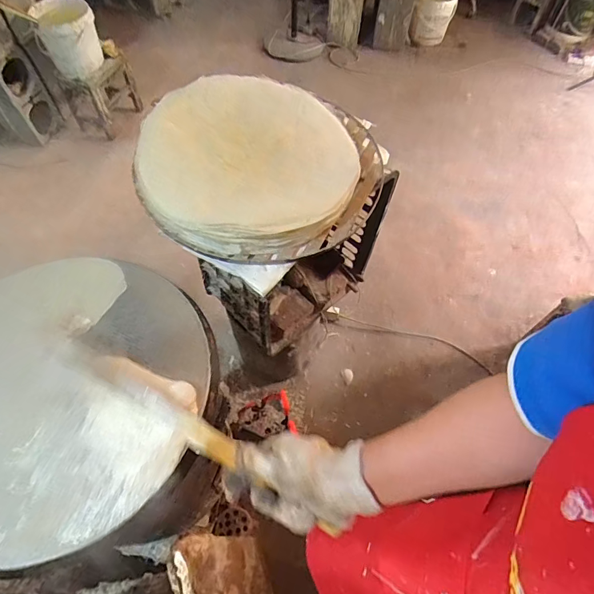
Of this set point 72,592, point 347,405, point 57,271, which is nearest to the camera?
point 57,271

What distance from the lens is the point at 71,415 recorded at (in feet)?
1.592

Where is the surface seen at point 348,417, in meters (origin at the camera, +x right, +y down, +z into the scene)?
(0.170, 0.399, 1.362)

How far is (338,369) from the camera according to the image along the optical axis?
4.879 ft

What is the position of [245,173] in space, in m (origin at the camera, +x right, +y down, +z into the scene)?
(-0.091, -0.218, 0.724)

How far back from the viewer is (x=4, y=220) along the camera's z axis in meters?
1.899

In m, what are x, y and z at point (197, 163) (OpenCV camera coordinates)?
(-0.175, -0.235, 0.723)

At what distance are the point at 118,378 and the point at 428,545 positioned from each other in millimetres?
394

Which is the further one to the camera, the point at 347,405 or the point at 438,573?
the point at 347,405

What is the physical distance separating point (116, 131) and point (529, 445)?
2.538 meters

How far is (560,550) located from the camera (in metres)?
0.214

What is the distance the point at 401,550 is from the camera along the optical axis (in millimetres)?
468

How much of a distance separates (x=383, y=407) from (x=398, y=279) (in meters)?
0.586

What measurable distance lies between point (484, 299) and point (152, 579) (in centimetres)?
151.0

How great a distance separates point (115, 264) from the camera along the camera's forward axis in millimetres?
609

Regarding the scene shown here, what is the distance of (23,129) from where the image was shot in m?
2.025

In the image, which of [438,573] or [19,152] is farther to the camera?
[19,152]

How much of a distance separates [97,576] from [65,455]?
563mm

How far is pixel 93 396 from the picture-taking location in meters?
0.492

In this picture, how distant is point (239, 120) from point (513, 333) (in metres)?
1.335

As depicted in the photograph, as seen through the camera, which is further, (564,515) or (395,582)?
(395,582)

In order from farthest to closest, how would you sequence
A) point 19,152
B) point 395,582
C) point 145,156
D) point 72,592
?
1. point 19,152
2. point 72,592
3. point 145,156
4. point 395,582

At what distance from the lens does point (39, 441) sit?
473 millimetres
